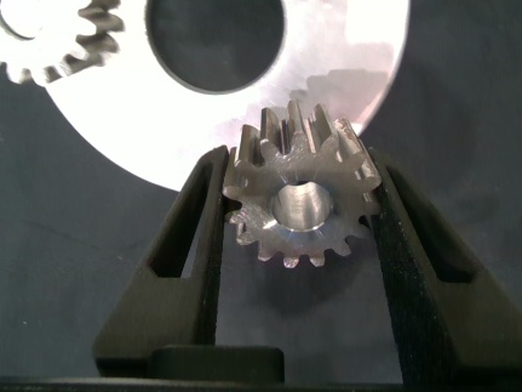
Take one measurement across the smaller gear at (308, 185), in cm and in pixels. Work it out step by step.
Physical size ~ 3.8 cm
Edge pixels: (225, 179), (372, 191)
Size in the image = sqrt((372 - 225)**2 + (191 - 179)**2) = 147 px
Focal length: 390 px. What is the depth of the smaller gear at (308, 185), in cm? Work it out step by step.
Depth = focal length * physical size / size in the image = 390 * 3.8 / 147 = 10.1 cm
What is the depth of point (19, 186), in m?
0.172
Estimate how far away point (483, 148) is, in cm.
17.0
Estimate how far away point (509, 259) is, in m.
0.195
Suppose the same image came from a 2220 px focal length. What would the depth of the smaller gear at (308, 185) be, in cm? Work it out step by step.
Depth = focal length * physical size / size in the image = 2220 * 3.8 / 147 = 57.4 cm
